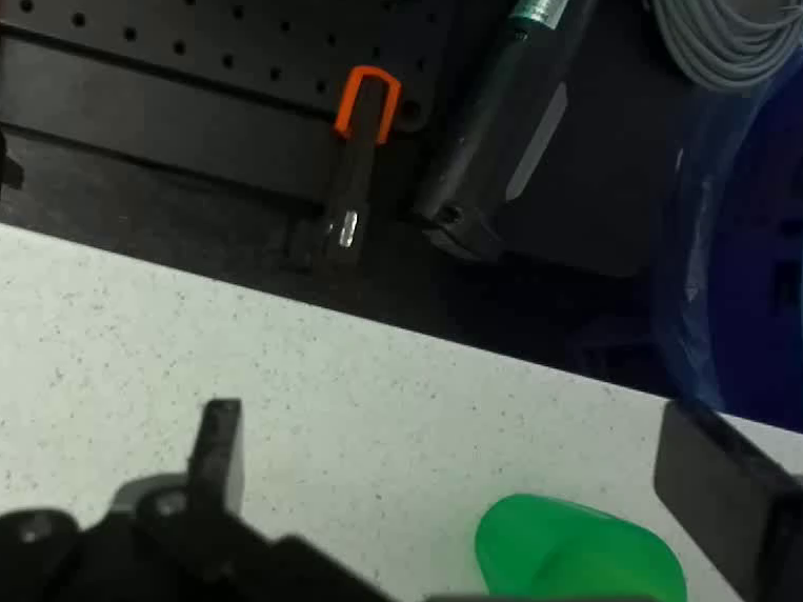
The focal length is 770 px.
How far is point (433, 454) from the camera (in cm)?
39.5
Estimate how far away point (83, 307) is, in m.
0.360
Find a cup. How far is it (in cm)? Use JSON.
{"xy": [569, 548], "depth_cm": 31.9}
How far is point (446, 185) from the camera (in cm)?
41.1
